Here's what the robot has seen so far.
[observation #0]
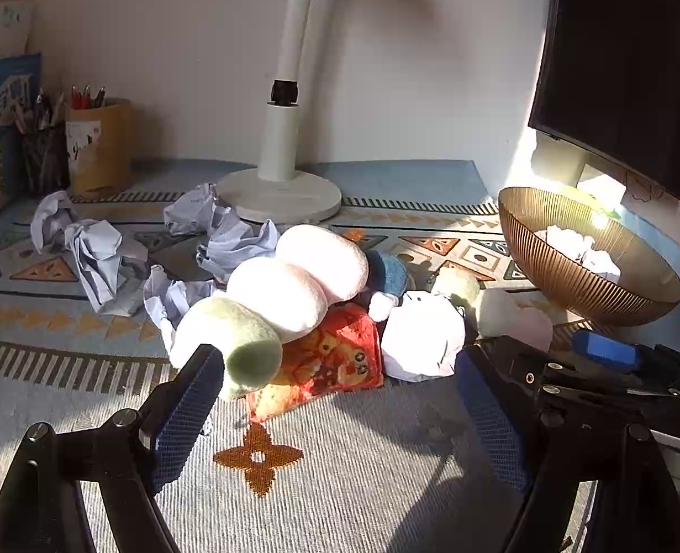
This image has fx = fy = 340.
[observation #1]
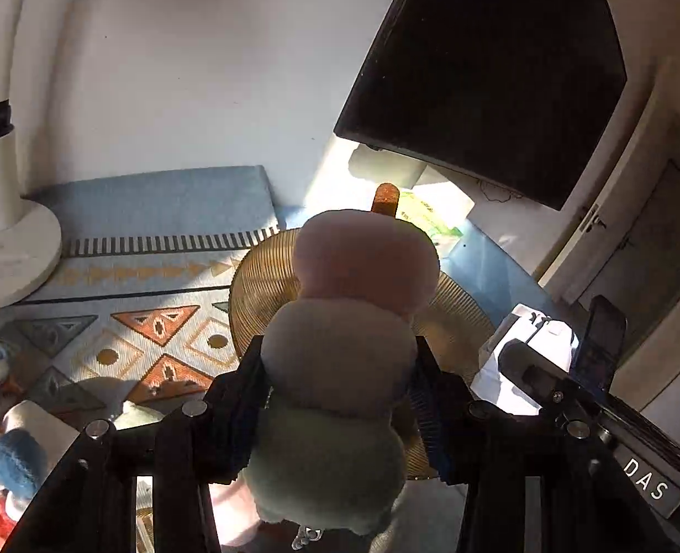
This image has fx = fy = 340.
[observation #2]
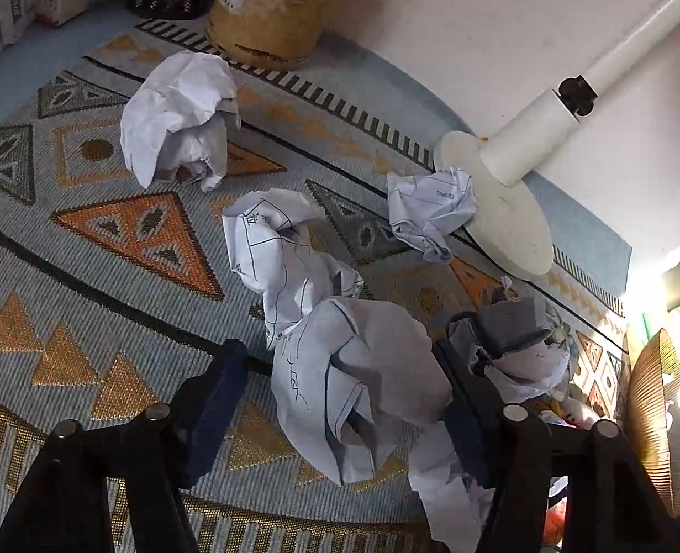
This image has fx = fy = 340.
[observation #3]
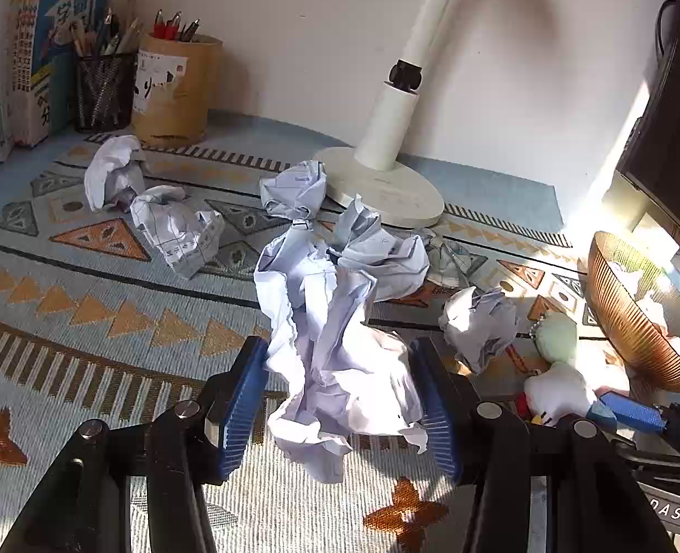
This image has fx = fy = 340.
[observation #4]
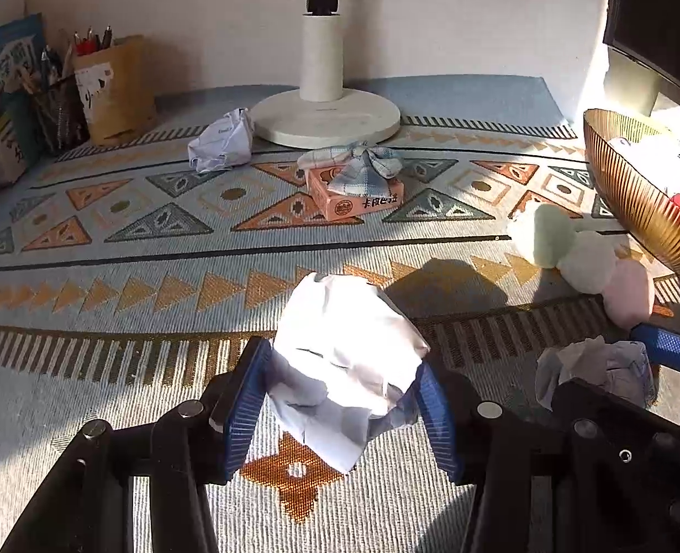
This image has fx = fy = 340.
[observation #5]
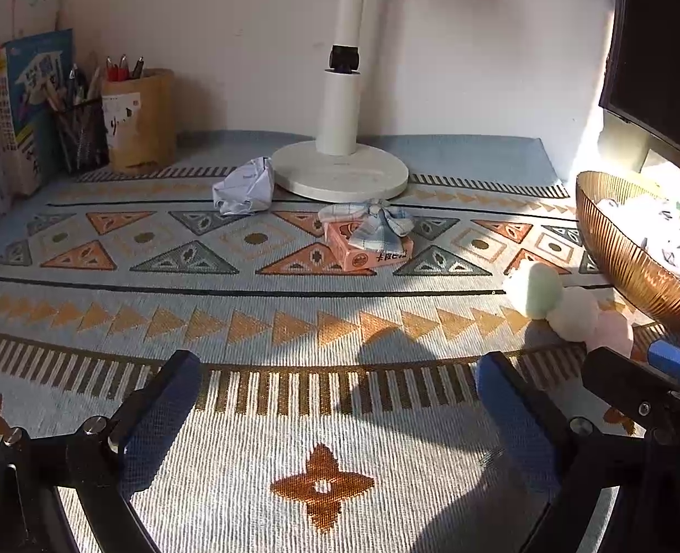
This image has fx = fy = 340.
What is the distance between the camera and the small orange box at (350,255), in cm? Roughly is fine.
Approximately 24 centimeters.
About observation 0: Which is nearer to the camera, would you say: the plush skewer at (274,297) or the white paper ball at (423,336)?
The plush skewer.
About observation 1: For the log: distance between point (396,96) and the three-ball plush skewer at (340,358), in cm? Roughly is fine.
Approximately 34 centimeters.
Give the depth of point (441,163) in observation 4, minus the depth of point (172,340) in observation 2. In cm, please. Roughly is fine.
17 centimeters.
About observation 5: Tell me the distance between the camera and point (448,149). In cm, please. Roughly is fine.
Approximately 44 centimeters.
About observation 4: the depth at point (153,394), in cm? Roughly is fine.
Approximately 13 centimeters.
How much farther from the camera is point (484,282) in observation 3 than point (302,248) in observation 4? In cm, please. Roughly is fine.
10 centimeters.
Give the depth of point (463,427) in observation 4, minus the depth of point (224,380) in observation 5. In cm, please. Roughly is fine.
-9 centimeters.
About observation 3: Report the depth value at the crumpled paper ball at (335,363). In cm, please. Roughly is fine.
Approximately 10 centimeters.
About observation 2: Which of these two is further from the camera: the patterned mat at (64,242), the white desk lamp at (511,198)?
The white desk lamp.
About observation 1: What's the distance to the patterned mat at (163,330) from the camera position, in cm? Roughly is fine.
Approximately 26 centimeters.
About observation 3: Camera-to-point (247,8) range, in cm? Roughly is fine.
Approximately 30 centimeters.
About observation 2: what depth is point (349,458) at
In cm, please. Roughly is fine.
Approximately 9 centimeters.
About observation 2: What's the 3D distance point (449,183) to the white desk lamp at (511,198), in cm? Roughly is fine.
Approximately 13 centimeters.
